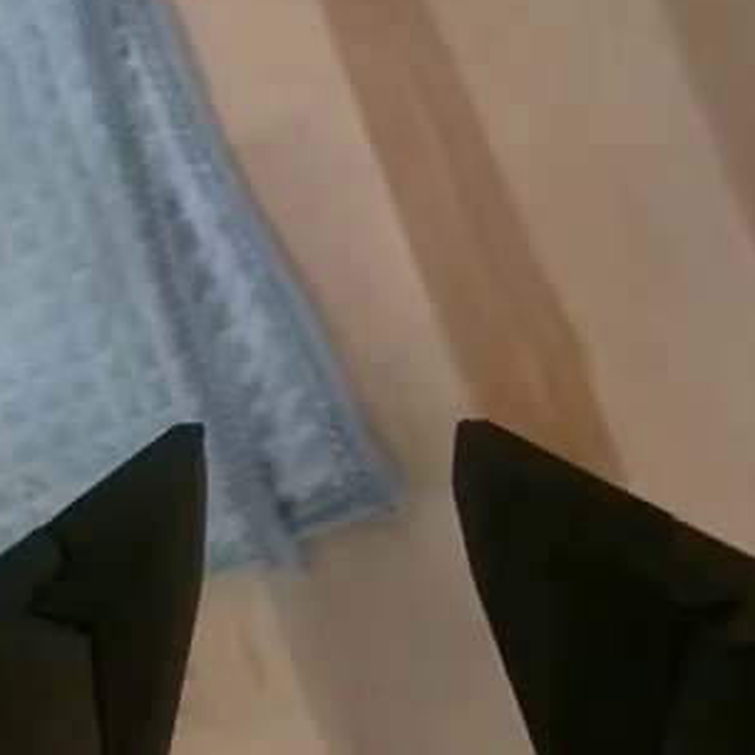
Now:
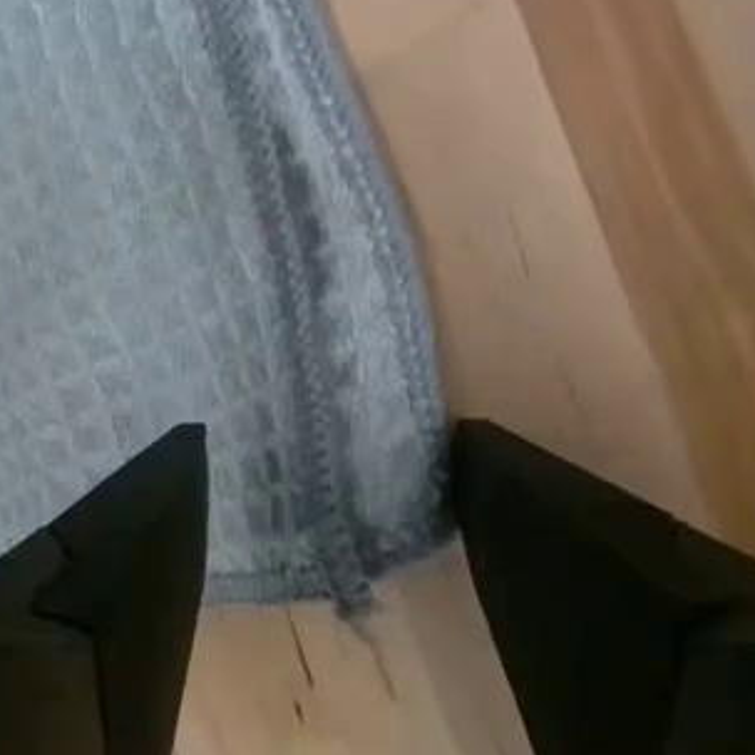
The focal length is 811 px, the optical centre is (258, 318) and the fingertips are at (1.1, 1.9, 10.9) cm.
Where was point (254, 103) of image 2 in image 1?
[147, 173]
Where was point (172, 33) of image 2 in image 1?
[74, 109]
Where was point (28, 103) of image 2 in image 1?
out of view
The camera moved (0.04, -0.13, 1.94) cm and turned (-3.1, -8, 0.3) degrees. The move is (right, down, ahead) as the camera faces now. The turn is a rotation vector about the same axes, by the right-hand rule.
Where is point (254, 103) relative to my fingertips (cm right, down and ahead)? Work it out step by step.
Match in image 1: (147, 173)
Lens distortion: small
Without the rotation = (147, 173) rotated by (3.1, 8, -0.3) degrees = (259, 129)
Shift in y = 129 - 103 = 26 px
Pixels from centre = 129 - 318 = -189 px
Depth = (focal length × move down - pixels from centre × move ahead) / shift = (811 × (-0.13) - (-189) × 1.94) / 26 = (-105.43 - (-366.66)) / 26 = 261.23 / 26 = 10.0 cm
Right of the camera = (x - centre x) × depth / focal length = (254 - 258) × 10.0 / 811 = 0.0 cm
Down from the camera = (y - centre y) × depth / focal length = (103 - 318) × 10.0 / 811 = -2.7 cm
Offset = (right, down, depth) - fingertips = (0.0, -2.7, 10.0) - (1.1, 1.9, 10.9) = (-1.1, -4.6, -0.9) cm
Would closing now pinch that exact spot? no
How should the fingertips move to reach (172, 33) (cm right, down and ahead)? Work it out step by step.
Match in image 1: (74, 109)
Lens distortion: small
Without the rotation = (74, 109) rotated by (3.1, 8, -0.3) degrees = (187, 67)
Shift in y = 67 - 33 = 34 px
Pixels from centre = 67 - 318 = -251 px
Depth = (focal length × move down - pixels from centre × move ahead) / shift = (811 × (-0.13) - (-251) × 1.94) / 34 = (-105.43 - (-486.94)) / 34 = 381.51 / 34 = 11.2 cm
Right of the camera = (x - centre x) × depth / focal length = (172 - 258) × 11.2 / 811 = -1.2 cm
Down from the camera = (y - centre y) × depth / focal length = (33 - 318) × 11.2 / 811 = -3.9 cm
Offset = (right, down, depth) - fingertips = (-1.2, -3.9, 11.2) - (1.1, 1.9, 10.9) = (-2.3, -5.8, 0.3) cm
Would closing now pinch that exact spot? no
